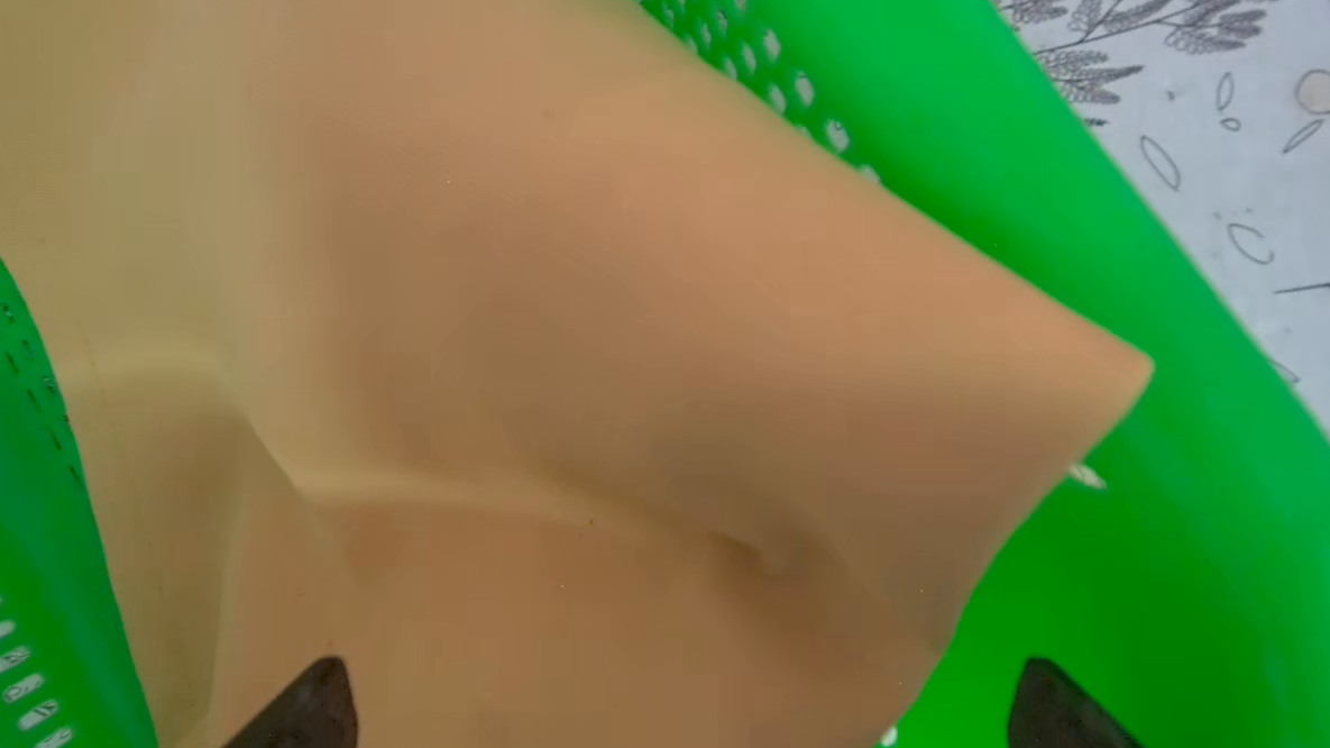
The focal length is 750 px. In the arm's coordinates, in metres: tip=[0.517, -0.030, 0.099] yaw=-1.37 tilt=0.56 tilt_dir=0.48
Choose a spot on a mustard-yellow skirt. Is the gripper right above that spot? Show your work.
Mustard-yellow skirt: at (458, 261)
Where the gripper would land: (743, 520)
Error right in the image ≈ -0.049 m
Error up in the image ≈ 0.056 m
Image right, in the arm's axes = (cos(yaw), sin(yaw)) = (cos(-1.37), sin(-1.37)) = (0.199, -0.980)
Image up, in the arm's axes = (-sin(yaw), cos(yaw)) = (0.980, 0.199)
Move = error right × image right + error up × image up = -0.049 × (0.199, -0.980) + 0.056 × (0.980, 0.199) = (0.045, 0.059) m
New position = tip + move = (0.517, -0.030) + (0.045, 0.059) = (0.562, 0.029) m
Length of the move = √(0.045² + 0.059²) = 0.074 m
Lined up (within 0.02 m)? 0.074 ≥ 0.02, so no
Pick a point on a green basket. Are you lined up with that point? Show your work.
Green basket: at (1098, 261)
Where the gripper would land: (743, 520)
Error right in the image ≈ 0.047 m
Error up in the image ≈ 0.051 m
Image right, in the arm's axes = (cos(yaw), sin(yaw)) = (cos(-1.37), sin(-1.37)) = (0.199, -0.980)
Image up, in the arm's axes = (-sin(yaw), cos(yaw)) = (0.980, 0.199)
Move = error right × image right + error up × image up = 0.047 × (0.199, -0.980) + 0.051 × (0.980, 0.199) = (0.059, -0.036) m
New position = tip + move = (0.517, -0.030) + (0.059, -0.036) = (0.576, -0.066) m
Length of the move = √(0.059² + (-0.036)²) = 0.069 m
Lined up (within 0.02 m)? 0.069 ≥ 0.02, so no
